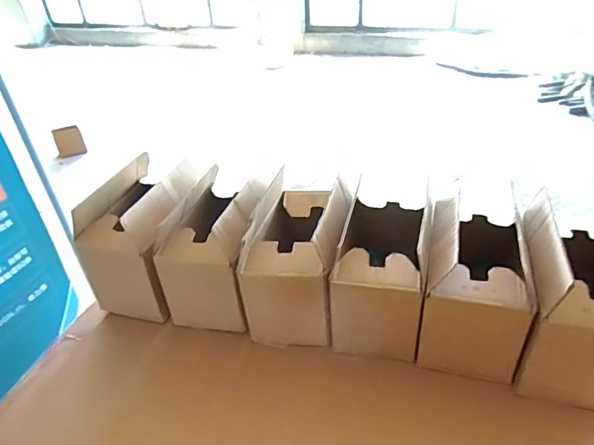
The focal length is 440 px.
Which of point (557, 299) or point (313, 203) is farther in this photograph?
point (313, 203)

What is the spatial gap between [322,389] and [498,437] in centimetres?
25.7

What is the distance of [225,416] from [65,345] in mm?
314

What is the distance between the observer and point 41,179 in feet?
3.125

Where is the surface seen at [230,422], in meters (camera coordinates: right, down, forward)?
(-0.098, 0.296, 0.653)

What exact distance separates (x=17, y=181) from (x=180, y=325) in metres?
0.470

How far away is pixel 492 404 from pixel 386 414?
0.506 feet

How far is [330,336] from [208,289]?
0.215 meters

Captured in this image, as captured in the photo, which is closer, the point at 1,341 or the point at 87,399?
the point at 87,399

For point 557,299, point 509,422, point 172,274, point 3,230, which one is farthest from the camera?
point 3,230

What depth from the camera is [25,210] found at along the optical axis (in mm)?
933

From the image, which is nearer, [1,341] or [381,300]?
[381,300]

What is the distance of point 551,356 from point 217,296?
1.625ft

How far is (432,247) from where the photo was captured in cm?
65.5

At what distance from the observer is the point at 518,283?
586 mm

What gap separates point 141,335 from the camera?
76.5cm

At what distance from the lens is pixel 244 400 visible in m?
0.677

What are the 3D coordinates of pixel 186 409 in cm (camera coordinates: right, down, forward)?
(-16.4, 27.9, 66.0)

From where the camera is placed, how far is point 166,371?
2.332ft

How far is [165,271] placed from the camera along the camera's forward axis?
71.7cm

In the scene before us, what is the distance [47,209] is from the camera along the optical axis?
0.980 metres

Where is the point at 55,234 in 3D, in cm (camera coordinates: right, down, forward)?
(-55.4, 2.7, 101.7)

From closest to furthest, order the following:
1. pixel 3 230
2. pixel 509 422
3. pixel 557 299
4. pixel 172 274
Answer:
1. pixel 557 299
2. pixel 509 422
3. pixel 172 274
4. pixel 3 230
